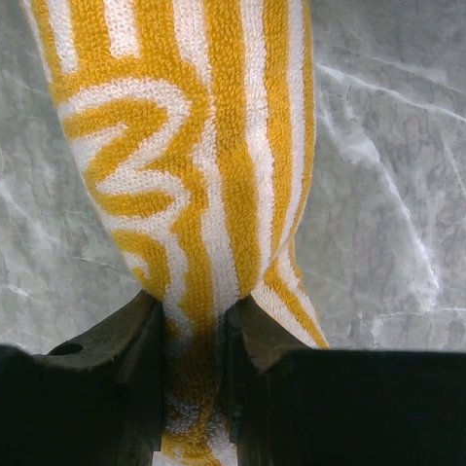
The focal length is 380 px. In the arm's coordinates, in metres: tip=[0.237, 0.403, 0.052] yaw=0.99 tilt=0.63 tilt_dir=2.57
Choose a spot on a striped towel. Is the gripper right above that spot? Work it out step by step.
Striped towel: pixel (185, 165)
Going straight down, the gripper lands at: (202, 248)
Error right in the picture ≈ 0.000 m
Error up in the picture ≈ 0.046 m
Picture right, in the arm's axes = (cos(yaw), sin(yaw)) = (cos(0.99), sin(0.99)) = (0.549, 0.836)
Picture up, in the arm's axes = (-sin(yaw), cos(yaw)) = (-0.836, 0.549)
Move = error right * picture right + error up * picture up = 0.000 * (0.549, 0.836) + 0.046 * (-0.836, 0.549) = (-0.038, 0.025) m
New position = tip + move = (0.237, 0.403) + (-0.038, 0.025) = (0.199, 0.428) m
Distance to move = sqrt((-0.038)^2 + 0.025^2) = 0.045 m
Lined up (within 0.02 m)? 0.045 >= 0.02, so no
